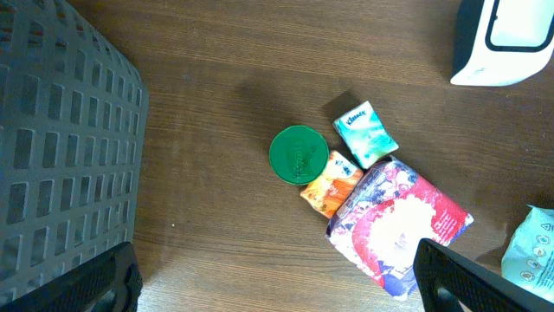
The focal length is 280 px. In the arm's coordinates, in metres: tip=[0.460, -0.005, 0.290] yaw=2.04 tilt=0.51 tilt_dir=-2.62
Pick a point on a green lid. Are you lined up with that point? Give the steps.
Green lid: pixel (299, 150)
Spot straight below the gripper: (284, 191)
Offset right in the image ~ 0.017 m
Offset up in the image ~ 0.051 m
Image right, in the arm's axes = (cos(yaw), sin(yaw)) = (cos(2.04), sin(2.04)) = (-0.452, 0.892)
Image up, in the arm's axes = (-sin(yaw), cos(yaw)) = (-0.892, -0.452)
Move = offset right * image right + offset up * image up = 0.017 * (-0.452, 0.892) + 0.051 * (-0.892, -0.452) = (-0.053, -0.008) m
Goal = tip + move = (0.460, -0.005) + (-0.053, -0.008) = (0.407, -0.013) m
Distance to move = sqrt((-0.053)**2 + (-0.008)**2) = 0.054 m
Lined up (within 0.02 m)? 0.054 >= 0.02, so no
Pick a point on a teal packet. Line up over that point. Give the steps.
Teal packet: pixel (360, 129)
Spot straight below the gripper: (284, 191)
Offset right in the image ~ 0.098 m
Offset up in the image ~ 0.082 m
Image right, in the arm's axes = (cos(yaw), sin(yaw)) = (cos(2.04), sin(2.04)) = (-0.452, 0.892)
Image up, in the arm's axes = (-sin(yaw), cos(yaw)) = (-0.892, -0.452)
Move = offset right * image right + offset up * image up = 0.098 * (-0.452, 0.892) + 0.082 * (-0.892, -0.452) = (-0.117, 0.050) m
Goal = tip + move = (0.460, -0.005) + (-0.117, 0.050) = (0.343, 0.045) m
Distance to move = sqrt((-0.117)**2 + 0.050**2) = 0.127 m
Lined up before moving (within 0.02 m)? 0.127 >= 0.02, so no
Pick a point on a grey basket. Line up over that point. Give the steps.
Grey basket: pixel (74, 94)
Spot straight below the gripper: (284, 191)
Offset right in the image ~ -0.180 m
Offset up in the image ~ 0.092 m
Image right, in the arm's axes = (cos(yaw), sin(yaw)) = (cos(2.04), sin(2.04)) = (-0.452, 0.892)
Image up, in the arm's axes = (-sin(yaw), cos(yaw)) = (-0.892, -0.452)
Move = offset right * image right + offset up * image up = -0.180 * (-0.452, 0.892) + 0.092 * (-0.892, -0.452) = (-0.001, -0.202) m
Goal = tip + move = (0.460, -0.005) + (-0.001, -0.202) = (0.459, -0.207) m
Distance to move = sqrt((-0.001)**2 + (-0.202)**2) = 0.202 m
Lined up before moving (within 0.02 m)? 0.202 >= 0.02, so no
